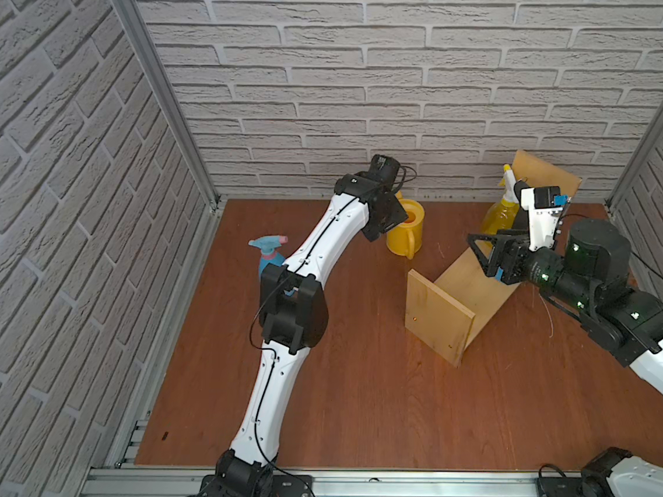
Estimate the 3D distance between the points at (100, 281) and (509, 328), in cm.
85.0
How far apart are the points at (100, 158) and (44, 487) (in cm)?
56.1
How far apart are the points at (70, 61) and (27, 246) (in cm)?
32.1
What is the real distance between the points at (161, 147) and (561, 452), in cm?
109.4
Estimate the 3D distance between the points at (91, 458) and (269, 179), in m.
0.755
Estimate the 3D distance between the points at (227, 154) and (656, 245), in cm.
115.7
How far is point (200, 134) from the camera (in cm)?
109.8
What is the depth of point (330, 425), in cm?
84.1
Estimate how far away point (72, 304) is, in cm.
72.5
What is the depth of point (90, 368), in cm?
77.2
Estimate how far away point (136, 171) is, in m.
0.903
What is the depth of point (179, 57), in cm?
94.4
